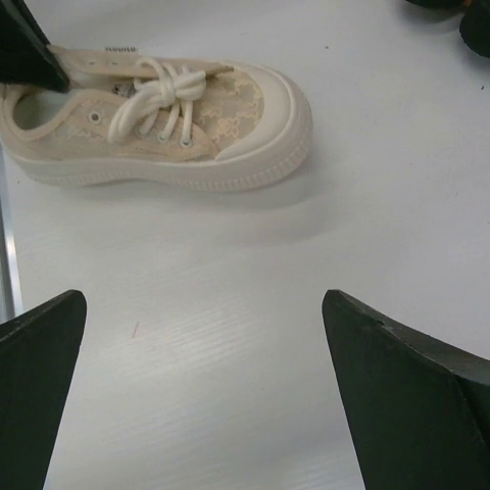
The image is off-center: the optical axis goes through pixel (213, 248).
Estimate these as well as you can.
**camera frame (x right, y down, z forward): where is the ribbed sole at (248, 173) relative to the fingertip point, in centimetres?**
(2.9, -7.4, 14.0)

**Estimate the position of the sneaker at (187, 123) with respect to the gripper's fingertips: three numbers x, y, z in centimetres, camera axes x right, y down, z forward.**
(-1.4, -10.5, 12.3)

